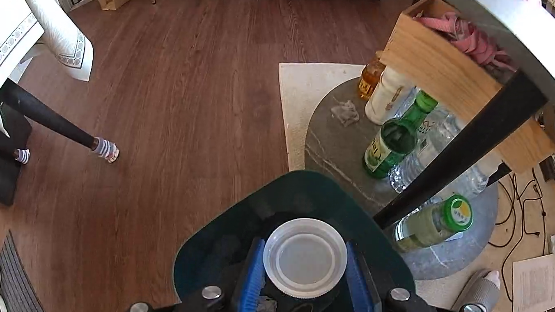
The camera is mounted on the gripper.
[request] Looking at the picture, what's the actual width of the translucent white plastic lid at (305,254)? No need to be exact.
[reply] 0.04 m
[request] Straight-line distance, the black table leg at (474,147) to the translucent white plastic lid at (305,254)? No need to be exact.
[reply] 0.15 m
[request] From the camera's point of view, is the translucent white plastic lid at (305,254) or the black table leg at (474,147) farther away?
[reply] the black table leg
